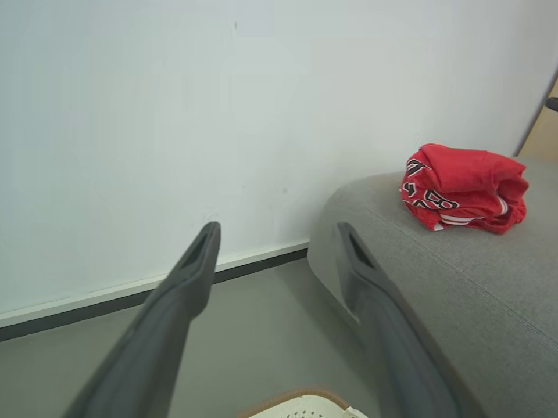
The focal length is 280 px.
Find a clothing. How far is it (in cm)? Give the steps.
Location: (462, 185)
Opposite edges: (459, 225), (470, 149)
Span in the image = √((470 - 459)² + (225 - 149)²) = 77 px
Real span ≈ 12.2 cm
Distance = focal length · real span / span in the image = 280 · 12.2 / 77 = 44.4 cm
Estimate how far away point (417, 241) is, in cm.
47.4
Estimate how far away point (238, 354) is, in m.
0.592
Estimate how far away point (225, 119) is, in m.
0.546
